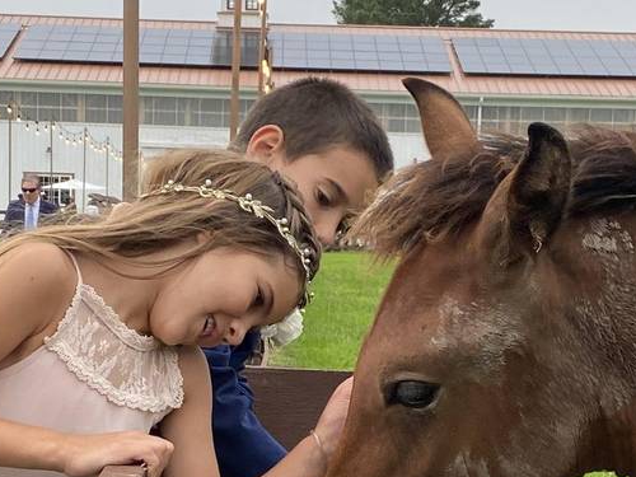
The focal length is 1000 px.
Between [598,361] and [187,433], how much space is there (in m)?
0.69

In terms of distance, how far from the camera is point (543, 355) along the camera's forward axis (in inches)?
61.4

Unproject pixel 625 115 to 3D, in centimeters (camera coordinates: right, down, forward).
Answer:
(1123, -451, 3671)

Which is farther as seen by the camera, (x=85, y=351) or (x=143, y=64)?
(x=143, y=64)

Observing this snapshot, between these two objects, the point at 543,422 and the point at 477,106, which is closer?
the point at 543,422

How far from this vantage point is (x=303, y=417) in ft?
8.65

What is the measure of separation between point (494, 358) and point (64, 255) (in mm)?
701

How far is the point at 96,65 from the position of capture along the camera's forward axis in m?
37.7

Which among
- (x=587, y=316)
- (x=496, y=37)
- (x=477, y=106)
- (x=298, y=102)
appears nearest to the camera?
(x=587, y=316)

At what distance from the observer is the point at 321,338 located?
10.3 m

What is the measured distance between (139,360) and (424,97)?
2.42 ft

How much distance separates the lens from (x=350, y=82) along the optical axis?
3457cm

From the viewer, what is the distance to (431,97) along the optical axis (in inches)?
74.6

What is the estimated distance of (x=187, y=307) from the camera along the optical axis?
163 centimetres

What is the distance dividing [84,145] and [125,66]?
29963 mm

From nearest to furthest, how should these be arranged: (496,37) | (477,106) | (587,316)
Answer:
1. (587,316)
2. (477,106)
3. (496,37)

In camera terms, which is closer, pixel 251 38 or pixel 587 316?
pixel 587 316

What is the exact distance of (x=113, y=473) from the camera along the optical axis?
131 cm

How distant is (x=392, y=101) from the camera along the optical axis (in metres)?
35.1

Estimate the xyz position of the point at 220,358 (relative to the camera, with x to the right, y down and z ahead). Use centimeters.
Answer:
(-19, 24, 198)

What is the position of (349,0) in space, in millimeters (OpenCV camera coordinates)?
(2237, -17100, 71983)

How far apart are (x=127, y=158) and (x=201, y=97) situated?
3335cm

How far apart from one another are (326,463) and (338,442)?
62 mm
